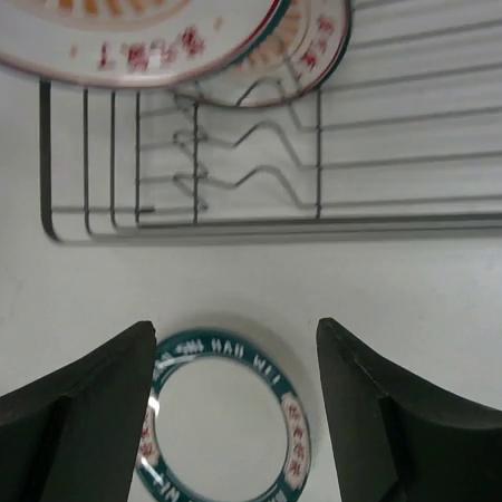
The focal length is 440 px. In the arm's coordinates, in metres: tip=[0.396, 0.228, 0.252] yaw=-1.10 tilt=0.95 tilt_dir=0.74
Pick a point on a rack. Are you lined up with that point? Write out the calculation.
Rack: pixel (455, 119)
Going straight down, the gripper lands at: (342, 300)
Gap right in the image ~ 0.088 m
Gap up in the image ~ 0.134 m
Image right, in the arm's axes = (cos(yaw), sin(yaw)) = (cos(-1.10), sin(-1.10)) = (0.454, -0.891)
Image up, in the arm's axes = (-sin(yaw), cos(yaw)) = (0.891, 0.454)
Move = gap right * image right + gap up * image up = 0.088 * (0.454, -0.891) + 0.134 * (0.891, 0.454) = (0.159, -0.018) m
Goal = tip + move = (0.396, 0.228) + (0.159, -0.018) = (0.555, 0.210) m
Length of the move = sqrt(0.159**2 + (-0.018)**2) = 0.160 m
Lined up (within 0.02 m)? 0.160 >= 0.02, so no
